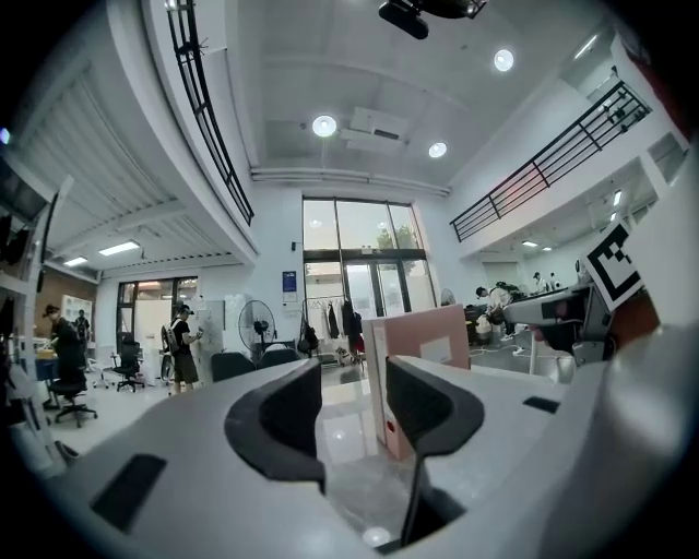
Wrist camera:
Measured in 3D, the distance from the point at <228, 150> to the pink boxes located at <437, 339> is 3.9 m.
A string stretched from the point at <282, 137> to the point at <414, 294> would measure 5.4 m.
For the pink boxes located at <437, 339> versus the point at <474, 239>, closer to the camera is the pink boxes located at <437, 339>.
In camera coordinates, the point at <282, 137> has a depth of 3.3 m.
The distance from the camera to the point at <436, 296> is 4.2 m.
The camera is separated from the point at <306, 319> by 3.2 m.
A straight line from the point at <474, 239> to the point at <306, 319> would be 5.1 m long.
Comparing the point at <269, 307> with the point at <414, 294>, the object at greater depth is the point at <414, 294>.
